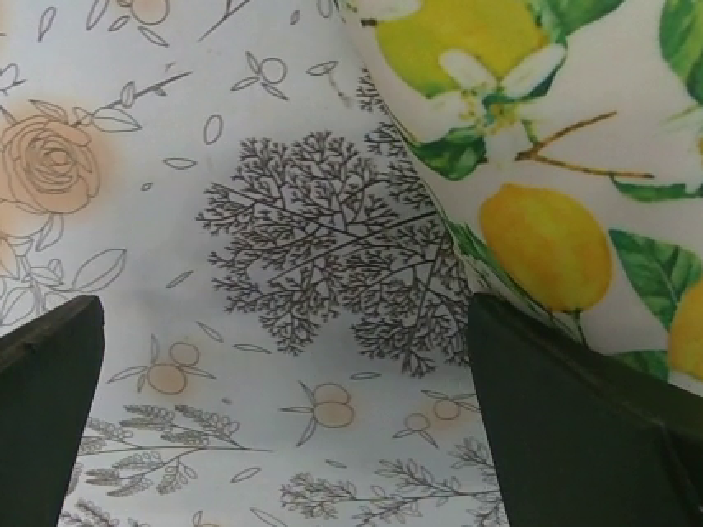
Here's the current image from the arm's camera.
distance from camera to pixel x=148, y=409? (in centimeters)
Depth: 18.6cm.
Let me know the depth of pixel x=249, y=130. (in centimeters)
That's 14.5cm.
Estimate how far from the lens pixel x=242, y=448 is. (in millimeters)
Close to 188mm.
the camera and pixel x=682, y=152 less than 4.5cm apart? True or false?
false
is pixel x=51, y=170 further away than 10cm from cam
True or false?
true
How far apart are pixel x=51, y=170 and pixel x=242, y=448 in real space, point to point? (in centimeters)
9.4cm or so.
